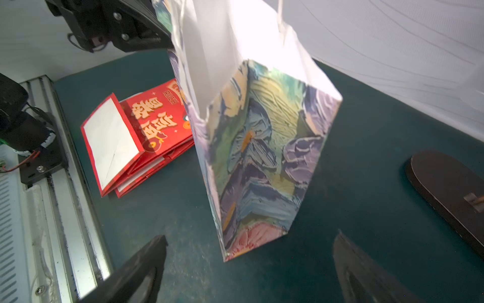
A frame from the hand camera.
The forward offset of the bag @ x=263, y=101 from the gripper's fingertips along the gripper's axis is 4.4 centimeters.
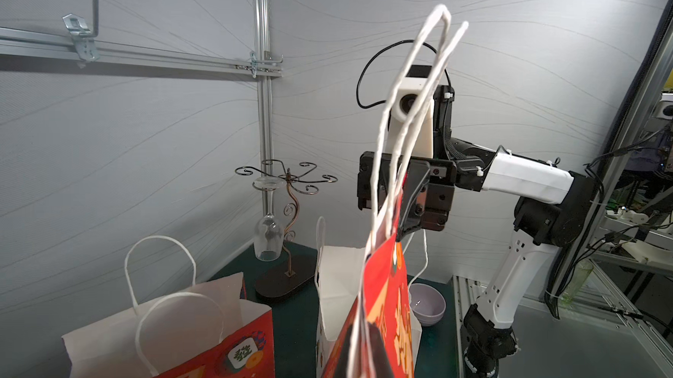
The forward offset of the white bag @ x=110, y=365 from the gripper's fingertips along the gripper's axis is 10.7 centimeters.
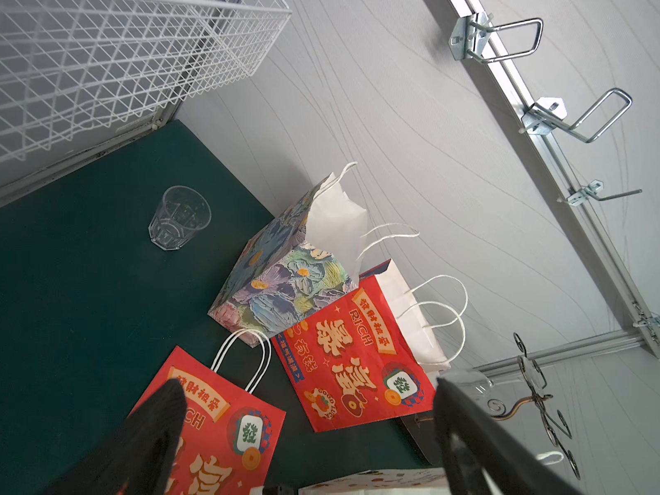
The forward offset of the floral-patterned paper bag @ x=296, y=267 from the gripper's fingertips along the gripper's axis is 26.6 centimeters.
